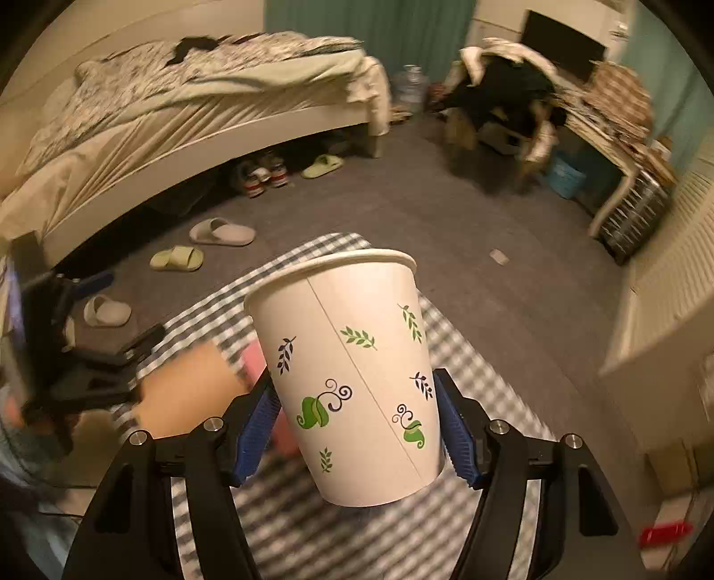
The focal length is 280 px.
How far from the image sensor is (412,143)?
1658mm

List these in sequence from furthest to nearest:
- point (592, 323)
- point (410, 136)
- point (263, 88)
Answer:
point (410, 136) > point (592, 323) > point (263, 88)

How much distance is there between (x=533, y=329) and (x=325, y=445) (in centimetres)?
112.3

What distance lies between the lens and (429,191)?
52.51 inches

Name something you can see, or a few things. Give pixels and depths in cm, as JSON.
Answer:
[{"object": "checked table", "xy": [290, 526], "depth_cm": 17.7}, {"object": "white paper cup", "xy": [353, 379], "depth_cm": 8.3}]

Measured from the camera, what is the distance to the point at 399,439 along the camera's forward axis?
8.2 cm

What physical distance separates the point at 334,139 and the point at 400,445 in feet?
5.439

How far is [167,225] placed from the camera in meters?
1.051

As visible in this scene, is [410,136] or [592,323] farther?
[410,136]

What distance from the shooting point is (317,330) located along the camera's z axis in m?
0.085

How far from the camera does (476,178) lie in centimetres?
150.3

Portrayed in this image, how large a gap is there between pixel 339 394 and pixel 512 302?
1.119 metres

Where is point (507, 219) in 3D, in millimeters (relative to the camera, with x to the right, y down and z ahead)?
(820, -436, 1305)

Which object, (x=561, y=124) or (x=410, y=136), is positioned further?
(x=410, y=136)

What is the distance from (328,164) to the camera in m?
1.319

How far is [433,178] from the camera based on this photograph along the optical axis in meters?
1.415

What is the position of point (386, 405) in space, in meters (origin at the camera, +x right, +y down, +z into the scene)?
(0.009, 0.034, 0.083)

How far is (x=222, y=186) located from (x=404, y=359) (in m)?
1.461
